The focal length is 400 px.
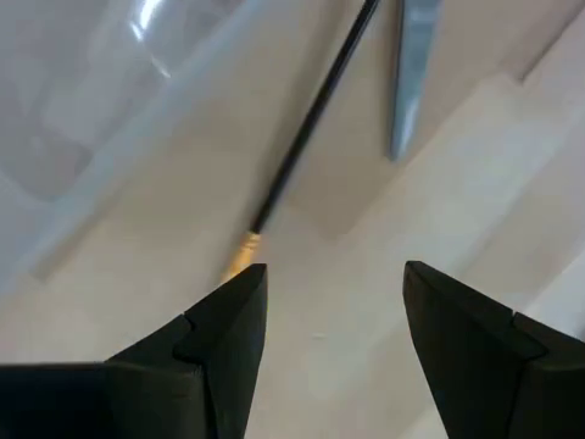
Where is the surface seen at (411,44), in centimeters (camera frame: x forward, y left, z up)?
(15.3, -4.6, 6.8)

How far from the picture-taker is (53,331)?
161 millimetres

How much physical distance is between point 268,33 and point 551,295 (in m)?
0.172

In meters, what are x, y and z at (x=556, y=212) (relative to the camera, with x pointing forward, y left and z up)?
(0.175, -0.120, 0.003)

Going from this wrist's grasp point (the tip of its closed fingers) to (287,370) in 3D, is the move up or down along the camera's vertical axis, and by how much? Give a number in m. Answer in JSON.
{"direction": "down", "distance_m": 0.049}

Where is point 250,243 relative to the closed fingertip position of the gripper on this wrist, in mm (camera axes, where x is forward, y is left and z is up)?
(53, 31, 8)

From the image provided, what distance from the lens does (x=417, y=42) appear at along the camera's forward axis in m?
0.153

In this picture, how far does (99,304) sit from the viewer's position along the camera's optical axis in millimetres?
161

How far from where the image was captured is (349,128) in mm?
157

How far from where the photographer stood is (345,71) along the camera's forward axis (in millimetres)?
152

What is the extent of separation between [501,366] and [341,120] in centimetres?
11.3

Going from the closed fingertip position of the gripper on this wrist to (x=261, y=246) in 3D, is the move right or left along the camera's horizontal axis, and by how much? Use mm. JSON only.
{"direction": "left", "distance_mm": 27}

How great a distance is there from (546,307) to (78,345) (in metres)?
0.209

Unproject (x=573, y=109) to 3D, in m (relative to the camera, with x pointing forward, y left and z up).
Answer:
(0.165, -0.121, 0.048)

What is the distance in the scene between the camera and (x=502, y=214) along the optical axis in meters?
0.172

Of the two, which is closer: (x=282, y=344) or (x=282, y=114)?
(x=282, y=114)

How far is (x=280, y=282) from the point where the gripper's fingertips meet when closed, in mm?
62

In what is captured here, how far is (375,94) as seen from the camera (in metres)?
0.155

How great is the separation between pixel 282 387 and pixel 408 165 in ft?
0.366

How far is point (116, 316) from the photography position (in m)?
0.163

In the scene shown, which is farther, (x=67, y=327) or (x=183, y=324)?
(x=67, y=327)

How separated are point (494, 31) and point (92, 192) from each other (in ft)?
0.555

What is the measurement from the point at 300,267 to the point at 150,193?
0.066m

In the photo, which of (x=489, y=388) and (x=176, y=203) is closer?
(x=489, y=388)

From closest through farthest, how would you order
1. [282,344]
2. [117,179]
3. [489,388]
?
[489,388] < [117,179] < [282,344]

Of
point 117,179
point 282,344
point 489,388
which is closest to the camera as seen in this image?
point 489,388

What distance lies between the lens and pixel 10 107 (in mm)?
142
